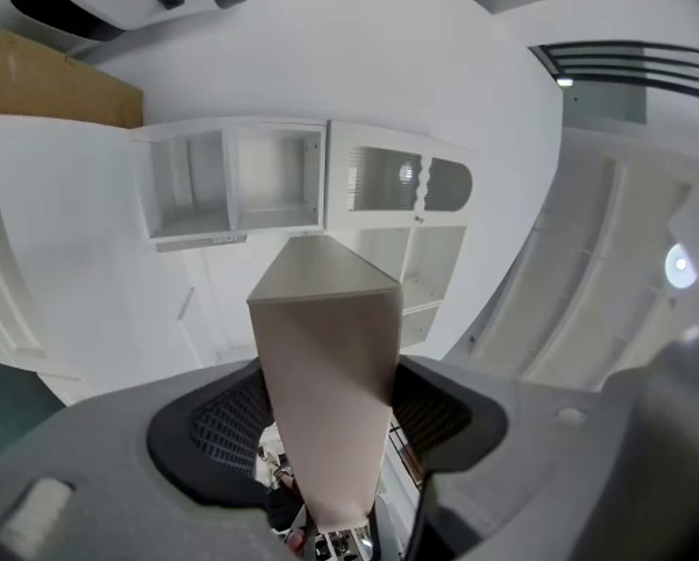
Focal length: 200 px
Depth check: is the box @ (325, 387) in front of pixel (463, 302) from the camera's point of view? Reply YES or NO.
YES.

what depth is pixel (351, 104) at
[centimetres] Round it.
60

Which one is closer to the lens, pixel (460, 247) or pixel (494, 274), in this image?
pixel (460, 247)

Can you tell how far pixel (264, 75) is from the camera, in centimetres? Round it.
45

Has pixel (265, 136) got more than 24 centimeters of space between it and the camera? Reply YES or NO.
YES.

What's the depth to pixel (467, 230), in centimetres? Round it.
83

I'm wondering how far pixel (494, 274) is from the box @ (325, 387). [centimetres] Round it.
209

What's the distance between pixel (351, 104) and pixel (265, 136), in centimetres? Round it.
35

